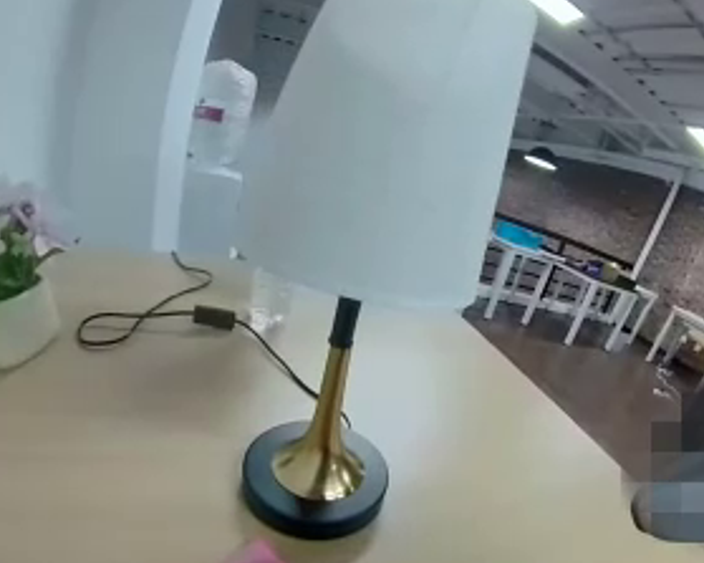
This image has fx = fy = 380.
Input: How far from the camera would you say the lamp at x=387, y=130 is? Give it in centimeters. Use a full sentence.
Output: The distance from the camera to the lamp at x=387, y=130 is 18.2 centimeters.
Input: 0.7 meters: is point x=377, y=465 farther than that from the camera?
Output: no
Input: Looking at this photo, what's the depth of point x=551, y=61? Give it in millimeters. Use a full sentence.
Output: Looking through the camera, point x=551, y=61 is about 3966 millimeters away.
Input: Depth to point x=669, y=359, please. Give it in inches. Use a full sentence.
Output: Measured from the camera, point x=669, y=359 is 144.9 inches away.
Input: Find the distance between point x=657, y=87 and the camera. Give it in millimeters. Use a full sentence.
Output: The estimated depth of point x=657, y=87 from the camera is 3365 millimeters.
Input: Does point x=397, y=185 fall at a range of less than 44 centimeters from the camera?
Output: yes
